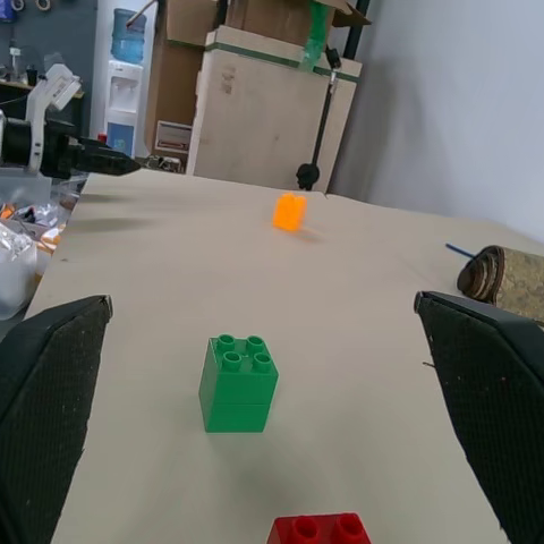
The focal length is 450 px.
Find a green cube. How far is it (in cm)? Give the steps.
Pixel: (237, 384)
Opposite edges: (238, 338), (238, 432)
Size in the image = 432 - 338 = 94 px
Physical size ≈ 4.9 cm
Depth = focal length × physical size / size in the image = 450 × 4.9 / 94 = 23.5 cm
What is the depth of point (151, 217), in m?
0.526
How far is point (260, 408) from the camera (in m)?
0.234
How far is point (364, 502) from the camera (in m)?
0.208
